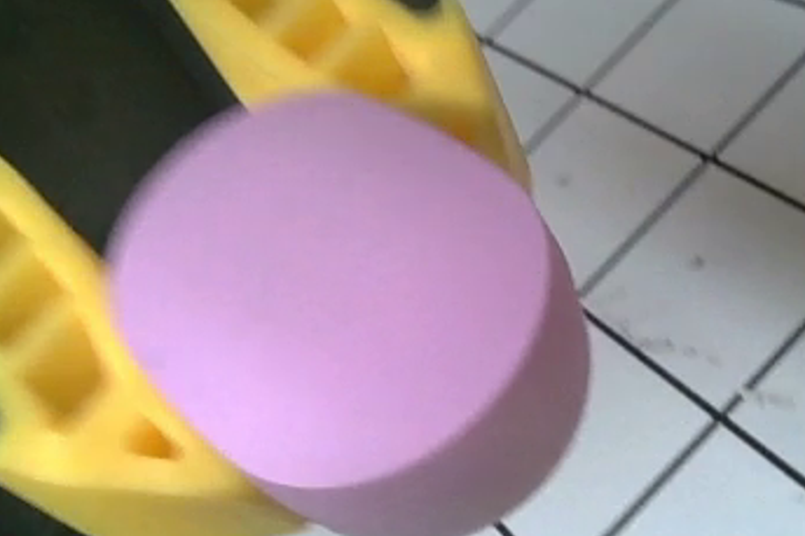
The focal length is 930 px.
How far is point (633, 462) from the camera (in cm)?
39.9
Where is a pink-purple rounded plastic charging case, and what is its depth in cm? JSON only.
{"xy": [342, 291], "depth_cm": 9.2}
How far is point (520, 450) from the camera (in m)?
0.092
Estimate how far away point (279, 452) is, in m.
0.087
